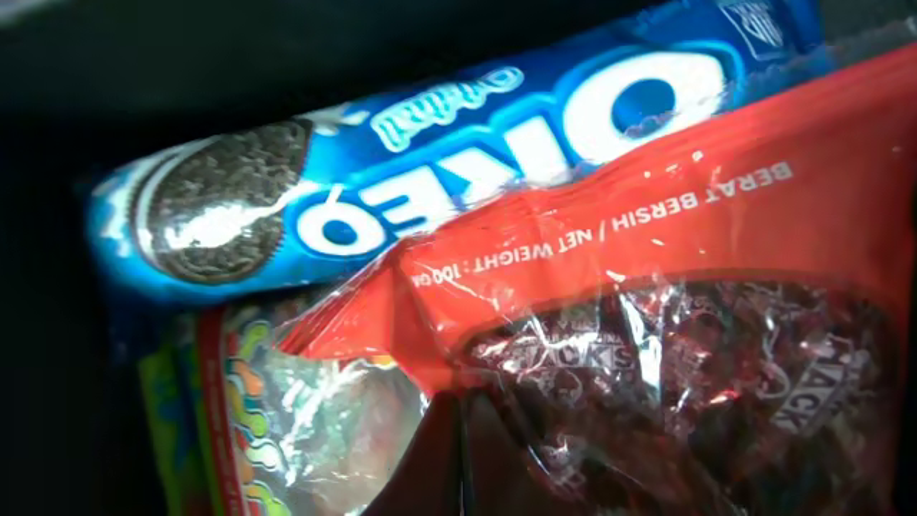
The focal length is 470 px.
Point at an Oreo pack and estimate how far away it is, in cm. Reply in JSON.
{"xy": [262, 208], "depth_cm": 9.7}
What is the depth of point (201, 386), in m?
0.13
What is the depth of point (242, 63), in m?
0.10
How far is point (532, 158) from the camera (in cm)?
8.7
